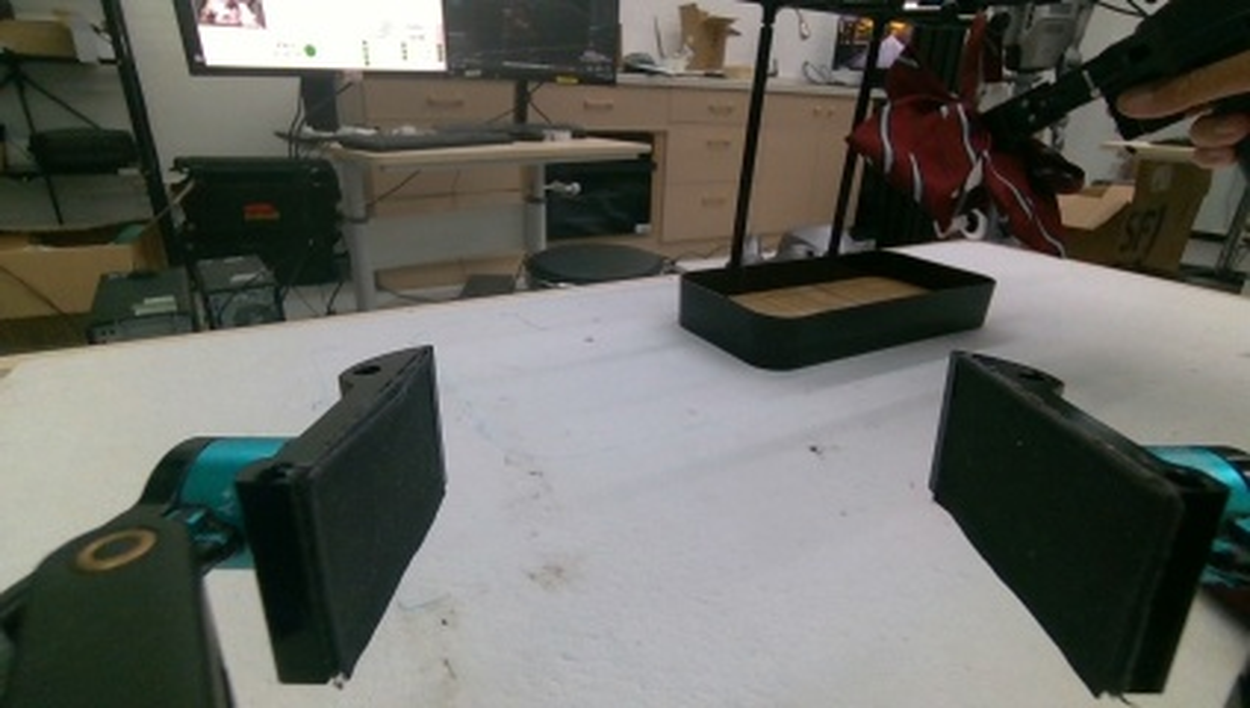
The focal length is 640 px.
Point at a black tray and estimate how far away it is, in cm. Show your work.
Position in the image: (927, 299)
Endpoints: (682, 326), (993, 292)
Size in the image = √((993 − 682)² + (326 − 292)²) = 313 px
Physical size ≈ 20.1 cm
Distance from the camera = focal length × physical size / size in the image = 640 × 20.1 / 313 = 41.1 cm
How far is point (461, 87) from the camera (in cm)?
236.9
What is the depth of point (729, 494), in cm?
23.5
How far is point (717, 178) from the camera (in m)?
3.01
